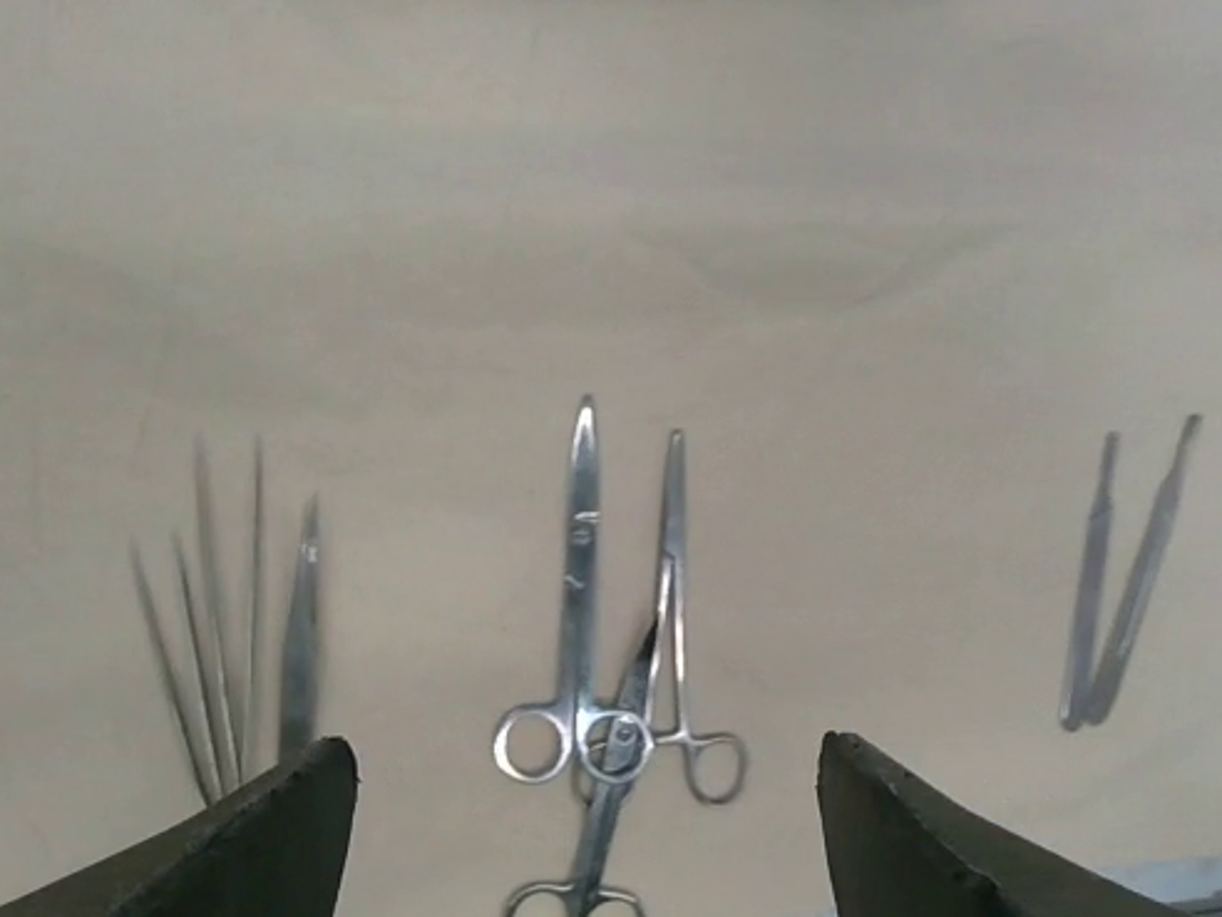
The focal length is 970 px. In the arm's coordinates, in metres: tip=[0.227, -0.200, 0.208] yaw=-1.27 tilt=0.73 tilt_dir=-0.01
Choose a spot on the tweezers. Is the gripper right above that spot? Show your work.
Tweezers: pixel (1086, 694)
Spot straight below the gripper: (460, 577)
Gap right in the image: about 0.262 m
Gap up in the image: about -0.058 m
Image right, in the arm's axes = (cos(yaw), sin(yaw)) = (cos(-1.27), sin(-1.27)) = (0.296, -0.955)
Image up, in the arm's axes = (-sin(yaw), cos(yaw)) = (0.955, 0.296)
Move = gap right * image right + gap up * image up = 0.262 * (0.296, -0.955) + (-0.058) * (0.955, 0.296) = (0.022, -0.267) m
Goal = tip + move = (0.227, -0.200) + (0.022, -0.267) = (0.249, -0.467) m
Distance to move = sqrt(0.022^2 + (-0.267)^2) = 0.268 m
Lined up (within 0.02 m)? 0.268 >= 0.02, so no
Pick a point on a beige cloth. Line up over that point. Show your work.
Beige cloth: pixel (887, 242)
Spot straight below the gripper: (460, 577)
Gap right in the image: about 0.157 m
Gap up in the image: about 0.120 m
Image right, in the arm's axes = (cos(yaw), sin(yaw)) = (cos(-1.27), sin(-1.27)) = (0.296, -0.955)
Image up, in the arm's axes = (-sin(yaw), cos(yaw)) = (0.955, 0.296)
Move = gap right * image right + gap up * image up = 0.157 * (0.296, -0.955) + 0.120 * (0.955, 0.296) = (0.161, -0.114) m
Goal = tip + move = (0.227, -0.200) + (0.161, -0.114) = (0.388, -0.314) m
Distance to move = sqrt(0.161^2 + (-0.114)^2) = 0.197 m
Lined up before the move (within 0.02 m)? 0.197 >= 0.02, so no
